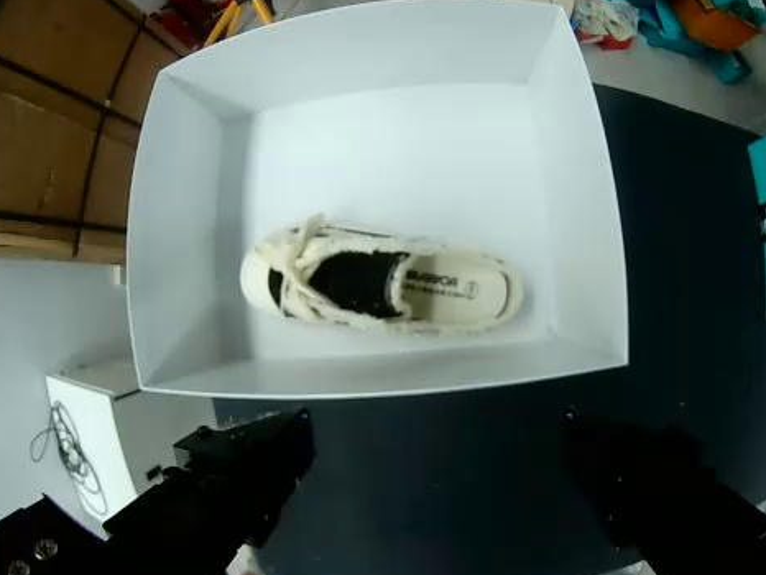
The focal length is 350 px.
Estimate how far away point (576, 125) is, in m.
0.240
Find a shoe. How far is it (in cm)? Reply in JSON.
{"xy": [318, 271], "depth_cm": 28.7}
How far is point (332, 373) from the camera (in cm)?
26.2
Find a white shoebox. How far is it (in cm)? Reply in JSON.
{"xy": [438, 119], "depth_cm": 34.0}
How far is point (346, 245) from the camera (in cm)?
25.8
